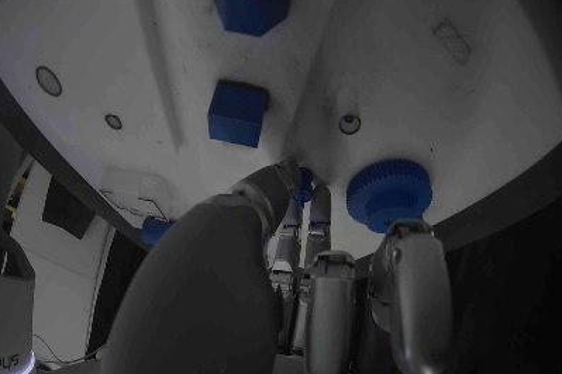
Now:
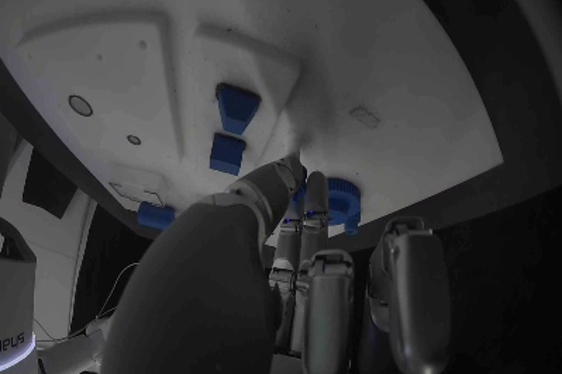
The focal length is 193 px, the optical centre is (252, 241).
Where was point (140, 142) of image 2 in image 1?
[121, 125]
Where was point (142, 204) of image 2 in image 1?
[147, 219]
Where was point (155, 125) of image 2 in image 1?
[133, 89]
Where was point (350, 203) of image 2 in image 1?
[418, 197]
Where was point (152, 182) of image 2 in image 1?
[149, 186]
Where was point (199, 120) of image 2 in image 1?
[190, 58]
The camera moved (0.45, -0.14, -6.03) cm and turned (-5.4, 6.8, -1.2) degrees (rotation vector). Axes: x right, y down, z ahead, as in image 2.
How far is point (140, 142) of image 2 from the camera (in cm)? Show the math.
In image 1: (121, 125)
Lens distortion: too large to triangulate
Estimated depth: about 14.1 cm
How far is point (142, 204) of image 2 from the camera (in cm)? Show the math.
In image 1: (147, 219)
Lens distortion: too large to triangulate
Estimated depth: about 29.0 cm
